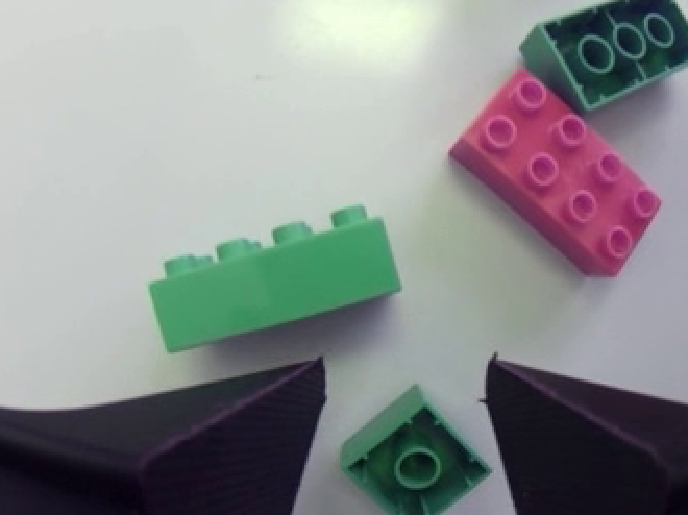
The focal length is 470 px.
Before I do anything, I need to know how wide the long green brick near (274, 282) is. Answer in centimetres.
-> 2.0 cm
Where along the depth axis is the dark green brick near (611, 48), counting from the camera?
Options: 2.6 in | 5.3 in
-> 5.3 in
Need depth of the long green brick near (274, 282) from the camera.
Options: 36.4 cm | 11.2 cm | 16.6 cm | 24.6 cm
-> 11.2 cm
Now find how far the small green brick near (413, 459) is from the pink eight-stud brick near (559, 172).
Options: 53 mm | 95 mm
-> 95 mm
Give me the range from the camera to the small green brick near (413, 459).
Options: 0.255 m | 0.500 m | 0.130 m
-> 0.130 m
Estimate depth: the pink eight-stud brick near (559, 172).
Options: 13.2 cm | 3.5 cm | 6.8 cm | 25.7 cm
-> 13.2 cm
